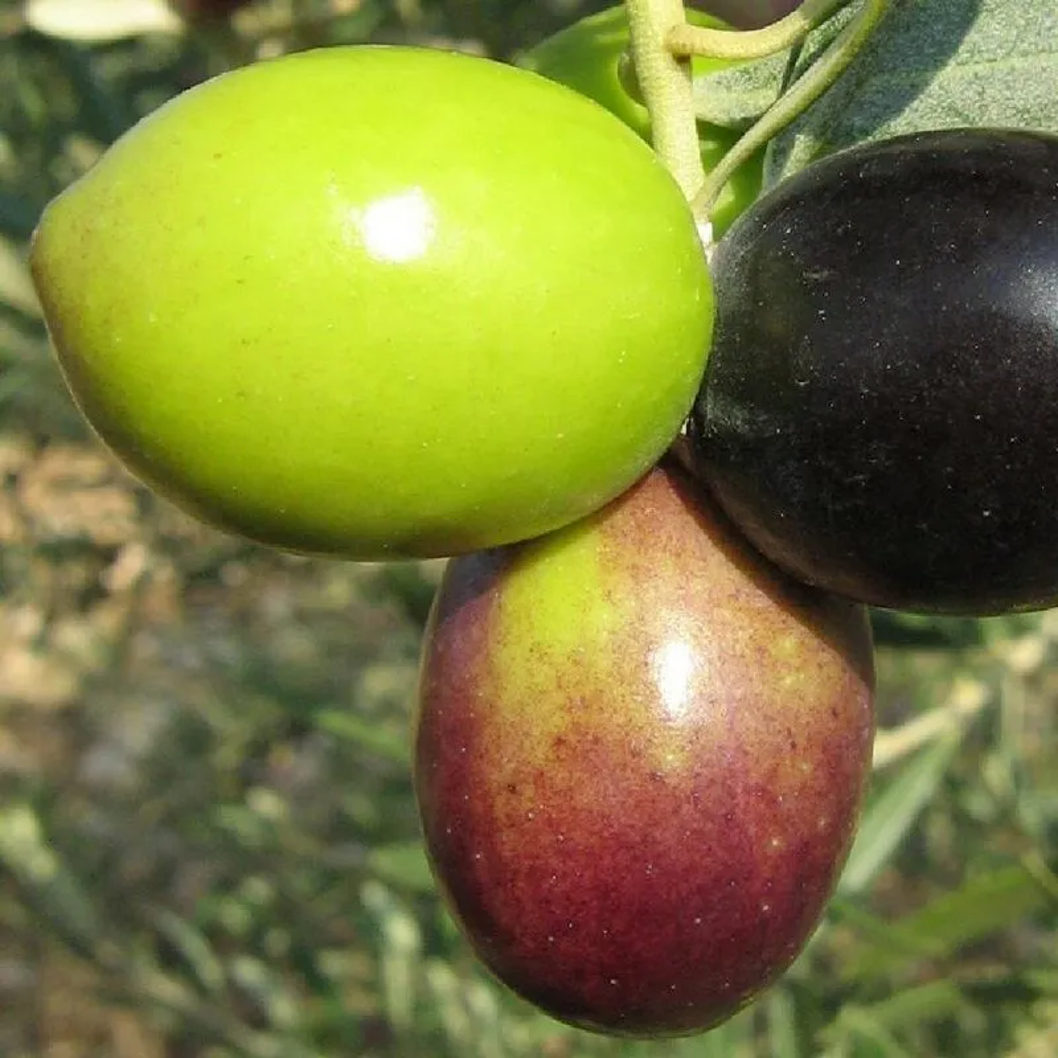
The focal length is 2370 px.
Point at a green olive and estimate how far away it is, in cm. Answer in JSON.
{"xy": [381, 300], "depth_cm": 8.6}
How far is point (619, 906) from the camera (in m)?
0.097
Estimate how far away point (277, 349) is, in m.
0.086
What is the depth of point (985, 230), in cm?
8.7
